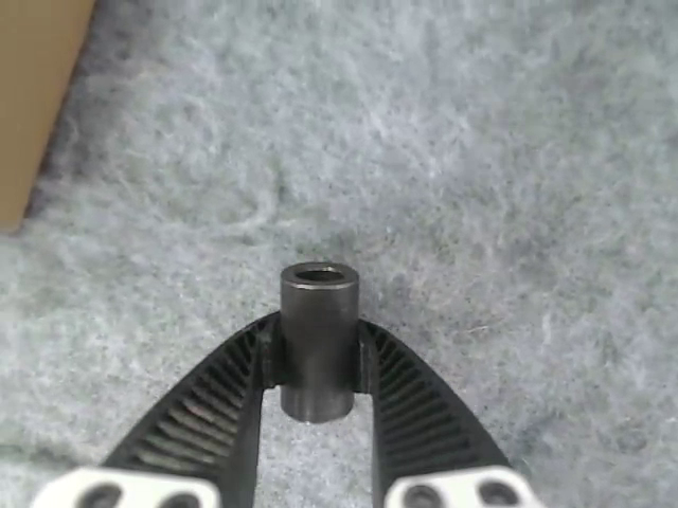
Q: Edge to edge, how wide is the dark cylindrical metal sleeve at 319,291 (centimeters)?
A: 1.7 centimeters
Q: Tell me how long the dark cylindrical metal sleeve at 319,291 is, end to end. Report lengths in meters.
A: 0.039 meters
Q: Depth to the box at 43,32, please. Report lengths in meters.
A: 0.101 meters
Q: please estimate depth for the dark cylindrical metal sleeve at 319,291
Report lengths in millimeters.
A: 109 millimeters
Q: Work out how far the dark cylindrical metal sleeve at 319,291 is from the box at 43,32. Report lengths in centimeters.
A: 8.1 centimeters
